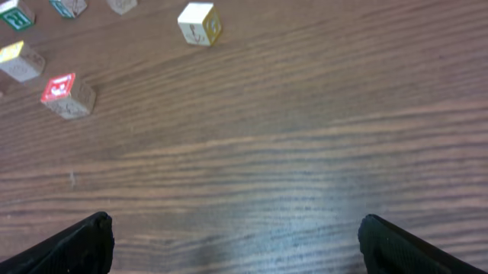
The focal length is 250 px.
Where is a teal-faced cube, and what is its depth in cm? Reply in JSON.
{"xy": [17, 14], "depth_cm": 36.8}
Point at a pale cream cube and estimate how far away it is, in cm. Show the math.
Location: (199, 19)
Edge pixels: (178, 23), (220, 23)
Span in pixels = 220 - 178 = 42 px
True span ~ 4.3 cm
Depth = focal length * true span / span in pixels = 250 * 4.3 / 42 = 25.6 cm
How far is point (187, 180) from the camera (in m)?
0.186
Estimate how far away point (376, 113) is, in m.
0.179
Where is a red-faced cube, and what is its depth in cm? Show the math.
Location: (69, 95)
Edge pixels: (49, 80), (89, 113)
Span in pixels = sqrt((89 - 49)**2 + (113 - 80)**2) = 52 px
True span ~ 4.8 cm
Depth = focal length * true span / span in pixels = 250 * 4.8 / 52 = 23.1 cm
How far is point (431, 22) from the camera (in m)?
0.211
